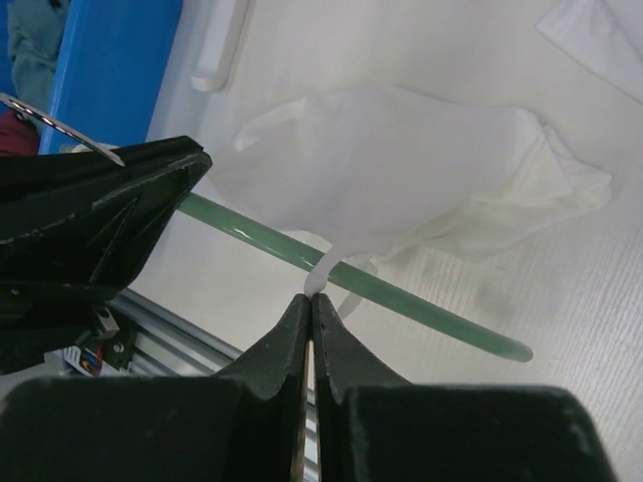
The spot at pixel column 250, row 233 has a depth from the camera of 20 cm.
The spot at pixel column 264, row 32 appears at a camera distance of 41 cm.
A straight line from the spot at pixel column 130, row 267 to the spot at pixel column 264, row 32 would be 31 cm long.
